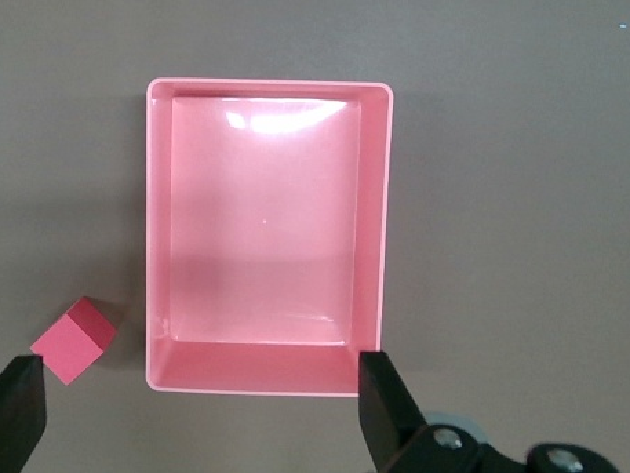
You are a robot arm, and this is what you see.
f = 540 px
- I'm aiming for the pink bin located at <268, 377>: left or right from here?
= right
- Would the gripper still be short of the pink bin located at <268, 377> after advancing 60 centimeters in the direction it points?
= No
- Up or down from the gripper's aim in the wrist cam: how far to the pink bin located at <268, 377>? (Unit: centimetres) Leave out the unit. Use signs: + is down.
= 21.3
